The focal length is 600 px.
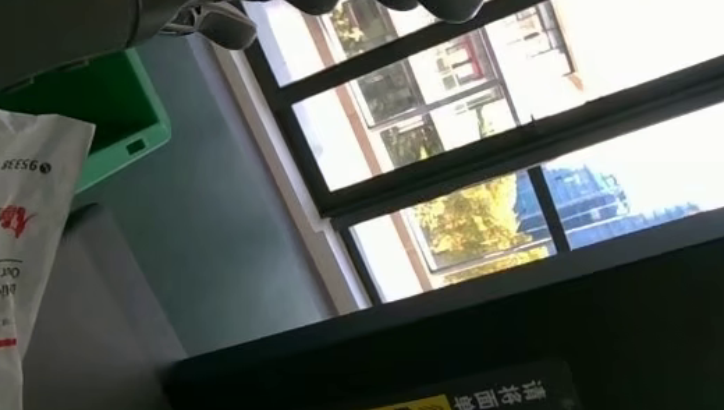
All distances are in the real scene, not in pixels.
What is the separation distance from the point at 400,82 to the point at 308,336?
2.675 meters

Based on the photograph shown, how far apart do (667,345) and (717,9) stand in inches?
110.57

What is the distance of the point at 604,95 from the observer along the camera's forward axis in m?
2.859

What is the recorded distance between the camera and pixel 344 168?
3.184 metres

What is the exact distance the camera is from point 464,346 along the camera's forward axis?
402 mm

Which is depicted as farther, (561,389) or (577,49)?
(577,49)

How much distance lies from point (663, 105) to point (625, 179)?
1.492 ft

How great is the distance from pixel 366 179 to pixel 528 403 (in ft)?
9.164

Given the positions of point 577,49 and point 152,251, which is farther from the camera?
point 577,49

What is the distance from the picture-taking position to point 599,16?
274.7 centimetres

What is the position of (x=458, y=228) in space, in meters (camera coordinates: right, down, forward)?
(0.516, 0.117, 3.333)

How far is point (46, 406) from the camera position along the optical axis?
347 millimetres

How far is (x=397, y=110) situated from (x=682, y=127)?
1373 millimetres

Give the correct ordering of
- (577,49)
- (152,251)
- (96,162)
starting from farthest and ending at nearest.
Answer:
(577,49) > (152,251) > (96,162)

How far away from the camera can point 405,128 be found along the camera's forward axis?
3082 mm

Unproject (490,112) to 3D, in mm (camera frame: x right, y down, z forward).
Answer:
(630, -463, 2997)

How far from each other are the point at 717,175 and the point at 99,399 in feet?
10.862

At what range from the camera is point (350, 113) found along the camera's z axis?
308.9 cm

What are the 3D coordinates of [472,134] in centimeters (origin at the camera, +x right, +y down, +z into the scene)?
(54.8, -35.8, 304.7)

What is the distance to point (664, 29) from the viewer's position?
8.918 ft

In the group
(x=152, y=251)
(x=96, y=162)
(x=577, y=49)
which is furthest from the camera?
(x=577, y=49)

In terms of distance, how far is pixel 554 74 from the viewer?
2876mm

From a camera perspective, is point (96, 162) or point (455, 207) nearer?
point (96, 162)
